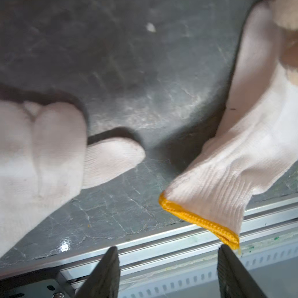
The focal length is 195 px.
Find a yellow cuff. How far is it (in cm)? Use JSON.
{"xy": [199, 219], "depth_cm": 14.6}
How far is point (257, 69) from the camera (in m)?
0.130
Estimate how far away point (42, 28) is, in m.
0.106
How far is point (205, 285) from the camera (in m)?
0.290
